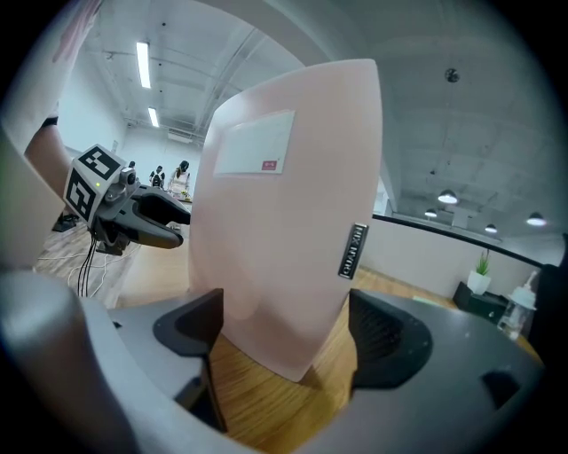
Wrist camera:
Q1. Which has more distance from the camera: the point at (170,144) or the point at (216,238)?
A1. point at (170,144)

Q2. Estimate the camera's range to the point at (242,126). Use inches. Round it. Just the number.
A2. 4

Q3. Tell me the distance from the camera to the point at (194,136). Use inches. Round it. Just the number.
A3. 155

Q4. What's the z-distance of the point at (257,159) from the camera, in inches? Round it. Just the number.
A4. 4

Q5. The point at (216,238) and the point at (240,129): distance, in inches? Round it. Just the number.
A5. 5

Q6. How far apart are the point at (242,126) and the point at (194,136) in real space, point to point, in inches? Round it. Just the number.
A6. 234

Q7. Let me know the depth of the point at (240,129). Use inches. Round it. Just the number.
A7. 4

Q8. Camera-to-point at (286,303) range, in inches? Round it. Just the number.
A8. 4

